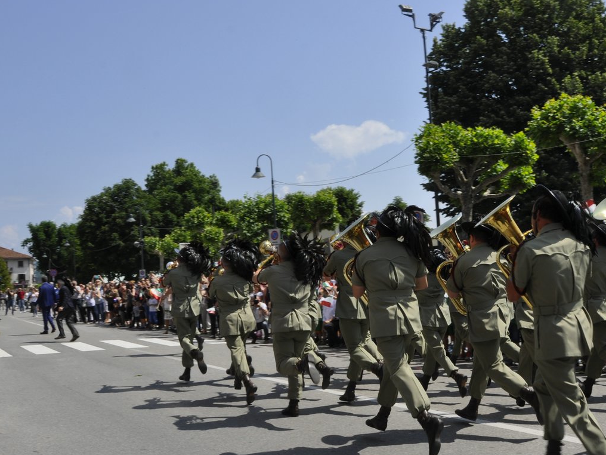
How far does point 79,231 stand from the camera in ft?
237

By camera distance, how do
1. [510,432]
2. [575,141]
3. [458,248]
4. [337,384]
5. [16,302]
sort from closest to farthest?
[510,432], [458,248], [337,384], [575,141], [16,302]

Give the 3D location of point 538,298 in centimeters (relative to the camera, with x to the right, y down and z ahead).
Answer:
(158, 48, 479)

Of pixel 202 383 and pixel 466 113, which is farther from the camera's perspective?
pixel 466 113

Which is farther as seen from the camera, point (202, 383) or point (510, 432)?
point (202, 383)

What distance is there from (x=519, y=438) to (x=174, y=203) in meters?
64.6

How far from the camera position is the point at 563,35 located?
109 ft

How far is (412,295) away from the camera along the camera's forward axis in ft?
20.1

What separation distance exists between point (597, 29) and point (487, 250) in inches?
1209

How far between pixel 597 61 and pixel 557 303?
3163 centimetres

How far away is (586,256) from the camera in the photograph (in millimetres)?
4878

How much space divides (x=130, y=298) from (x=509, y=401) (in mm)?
21956

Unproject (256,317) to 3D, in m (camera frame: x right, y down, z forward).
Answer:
(-1.21, 2.33, 18.72)

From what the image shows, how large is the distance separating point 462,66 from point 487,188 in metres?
9.39

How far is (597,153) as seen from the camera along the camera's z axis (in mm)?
21614

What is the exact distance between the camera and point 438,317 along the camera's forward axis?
820 centimetres

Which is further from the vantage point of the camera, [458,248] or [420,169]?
[420,169]

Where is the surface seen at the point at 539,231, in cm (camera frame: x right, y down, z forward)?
(168, 3, 506)

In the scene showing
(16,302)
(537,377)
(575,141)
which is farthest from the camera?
(16,302)

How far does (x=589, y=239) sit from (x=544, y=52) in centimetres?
2945

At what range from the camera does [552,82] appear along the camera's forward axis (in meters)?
30.7

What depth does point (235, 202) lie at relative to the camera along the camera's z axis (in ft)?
177

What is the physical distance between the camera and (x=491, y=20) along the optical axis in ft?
111
